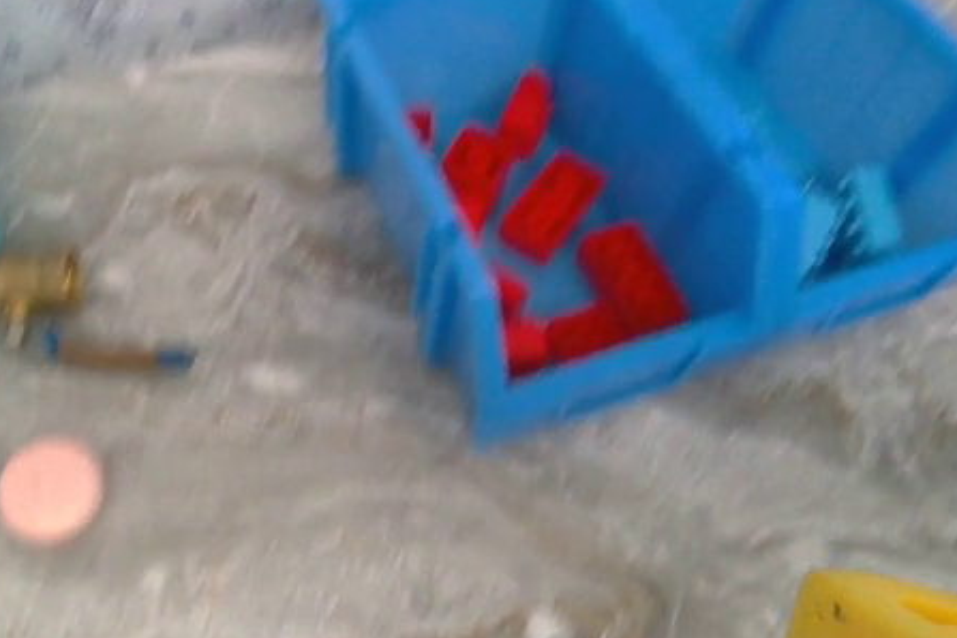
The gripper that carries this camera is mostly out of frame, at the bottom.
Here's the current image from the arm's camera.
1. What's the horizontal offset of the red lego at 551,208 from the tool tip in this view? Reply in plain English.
The side-to-side move that centers the gripper on the red lego at 551,208 is 103 mm right.
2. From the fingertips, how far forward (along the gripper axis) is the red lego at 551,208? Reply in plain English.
Measured along the approach axis, the fingertips are short of the red lego at 551,208 by 383 mm.
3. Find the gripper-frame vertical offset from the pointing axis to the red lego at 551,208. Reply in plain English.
For the arm to point straight at the red lego at 551,208, its up/down shift in the gripper's frame is 86 mm down.
